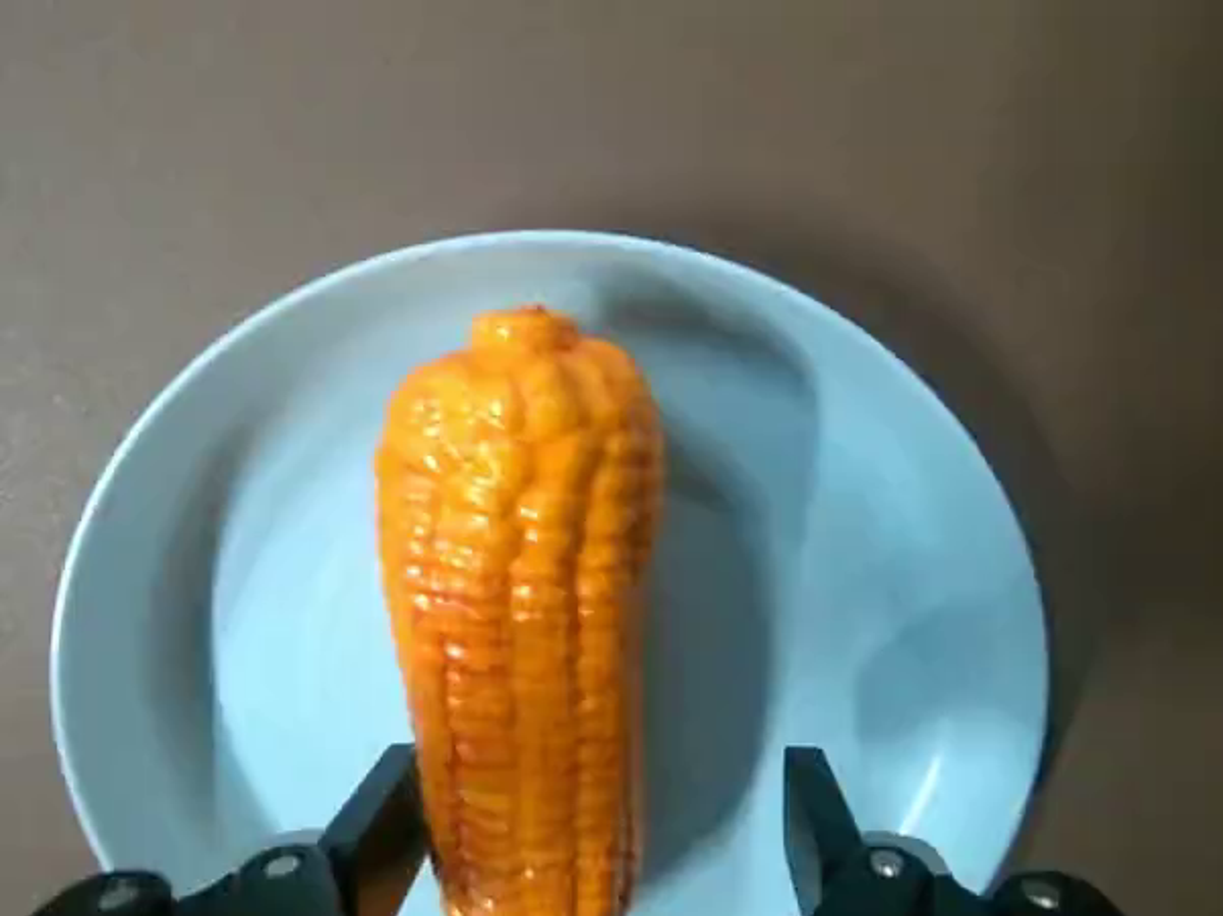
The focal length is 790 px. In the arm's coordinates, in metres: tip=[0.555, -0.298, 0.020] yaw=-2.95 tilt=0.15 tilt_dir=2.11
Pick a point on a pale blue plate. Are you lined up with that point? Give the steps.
Pale blue plate: at (898, 613)
Spot straight below the gripper: (610, 768)
Offset right in the image: about 0.060 m
Offset up in the image: about 0.025 m
Image right, in the arm's axes = (cos(yaw), sin(yaw)) = (cos(-2.95), sin(-2.95)) = (-0.982, -0.190)
Image up, in the arm's axes = (-sin(yaw), cos(yaw)) = (0.190, -0.982)
Move = offset right * image right + offset up * image up = 0.060 * (-0.982, -0.190) + 0.025 * (0.190, -0.982) = (-0.054, -0.036) m
New position = tip + move = (0.555, -0.298) + (-0.054, -0.036) = (0.501, -0.334) m
Distance to move = sqrt((-0.054)^2 + (-0.036)^2) = 0.065 m
Lined up (within 0.02 m)? 0.065 >= 0.02, so no
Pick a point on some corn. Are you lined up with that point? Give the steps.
Corn: at (526, 613)
Spot straight below the gripper: (610, 768)
Offset right in the image: about -0.011 m
Offset up in the image: about 0.046 m
Image right, in the arm's axes = (cos(yaw), sin(yaw)) = (cos(-2.95), sin(-2.95)) = (-0.982, -0.190)
Image up, in the arm's axes = (-sin(yaw), cos(yaw)) = (0.190, -0.982)
Move = offset right * image right + offset up * image up = -0.011 * (-0.982, -0.190) + 0.046 * (0.190, -0.982) = (0.020, -0.043) m
New position = tip + move = (0.555, -0.298) + (0.020, -0.043) = (0.575, -0.341) m
Distance to move = sqrt(0.020^2 + (-0.043)^2) = 0.047 m
Lined up (within 0.02 m)? 0.047 >= 0.02, so no
